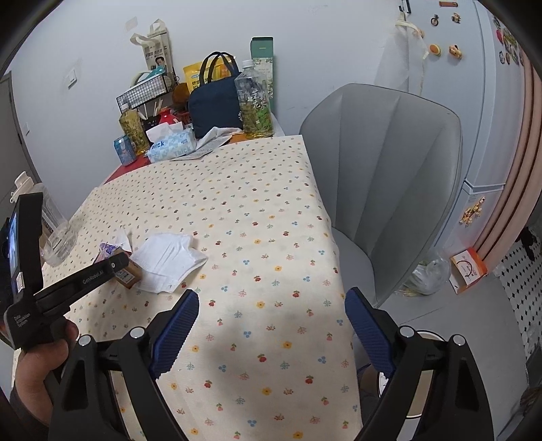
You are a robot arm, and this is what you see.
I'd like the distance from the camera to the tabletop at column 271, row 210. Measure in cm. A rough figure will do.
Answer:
30 centimeters
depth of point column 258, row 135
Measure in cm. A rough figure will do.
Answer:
54 centimeters
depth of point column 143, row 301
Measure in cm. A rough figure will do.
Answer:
21 centimeters
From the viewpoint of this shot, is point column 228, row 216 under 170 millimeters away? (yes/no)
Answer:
no
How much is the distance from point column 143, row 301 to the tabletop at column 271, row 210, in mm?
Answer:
218 millimeters
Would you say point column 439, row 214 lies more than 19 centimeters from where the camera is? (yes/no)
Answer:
yes
